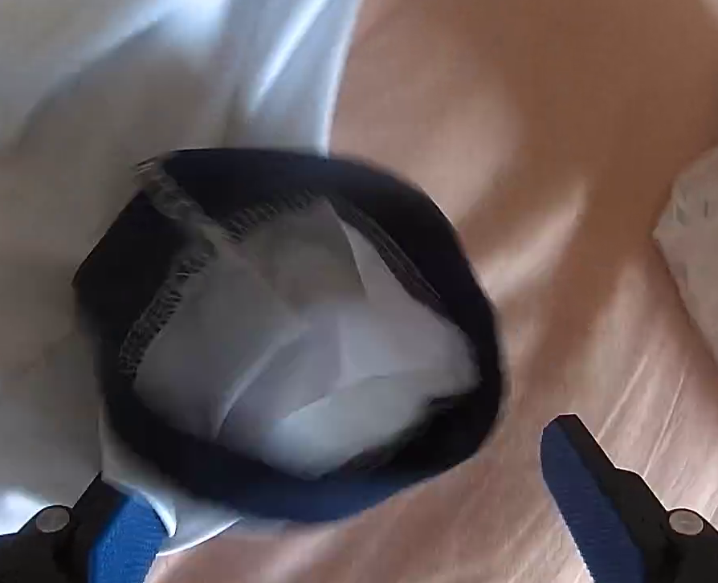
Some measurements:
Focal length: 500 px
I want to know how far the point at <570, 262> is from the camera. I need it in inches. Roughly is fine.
5 inches
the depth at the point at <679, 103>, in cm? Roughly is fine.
15 centimetres
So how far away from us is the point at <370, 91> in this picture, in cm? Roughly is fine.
11 centimetres
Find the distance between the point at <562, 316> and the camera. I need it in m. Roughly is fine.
0.12 metres
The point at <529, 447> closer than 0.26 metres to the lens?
yep
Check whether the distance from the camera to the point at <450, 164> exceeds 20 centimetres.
nope
